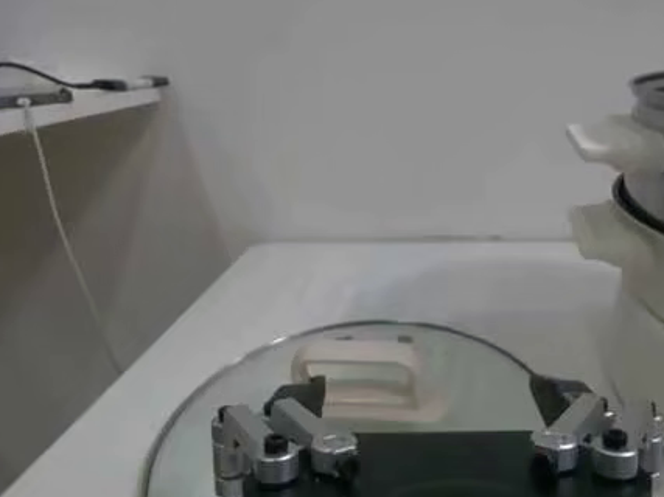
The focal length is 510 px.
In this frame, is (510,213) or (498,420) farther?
(510,213)

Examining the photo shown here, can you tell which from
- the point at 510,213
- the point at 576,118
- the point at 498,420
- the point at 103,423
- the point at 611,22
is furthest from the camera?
the point at 510,213

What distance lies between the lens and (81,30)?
2.269ft

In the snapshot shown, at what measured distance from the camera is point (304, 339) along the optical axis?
48.1cm

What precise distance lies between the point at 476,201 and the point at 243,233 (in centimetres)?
32.6

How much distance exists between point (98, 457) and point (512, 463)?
0.33 m

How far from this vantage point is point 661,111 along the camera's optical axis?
25.0 centimetres

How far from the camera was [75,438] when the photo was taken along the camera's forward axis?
402 millimetres

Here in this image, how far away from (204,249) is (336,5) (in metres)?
0.38

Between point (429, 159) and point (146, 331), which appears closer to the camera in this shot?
point (429, 159)

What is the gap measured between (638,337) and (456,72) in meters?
0.39

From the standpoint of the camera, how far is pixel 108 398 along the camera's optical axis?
444 mm

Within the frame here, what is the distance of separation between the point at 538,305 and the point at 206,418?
322mm

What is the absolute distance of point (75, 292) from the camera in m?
0.85

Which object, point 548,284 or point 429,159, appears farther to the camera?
point 429,159

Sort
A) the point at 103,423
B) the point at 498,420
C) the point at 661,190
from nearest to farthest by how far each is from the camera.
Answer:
the point at 661,190, the point at 498,420, the point at 103,423

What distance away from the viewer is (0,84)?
1.843 feet

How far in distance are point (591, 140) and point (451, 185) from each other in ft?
1.18

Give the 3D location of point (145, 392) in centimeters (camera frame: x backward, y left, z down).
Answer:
(-44.3, 15.2, 11.9)

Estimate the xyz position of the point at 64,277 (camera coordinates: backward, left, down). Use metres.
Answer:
(-0.847, 0.408, 0.045)

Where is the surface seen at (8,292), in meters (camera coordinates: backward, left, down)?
(-0.886, 0.510, 0.072)

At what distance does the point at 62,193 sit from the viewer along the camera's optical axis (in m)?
0.79

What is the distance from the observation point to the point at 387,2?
580 mm
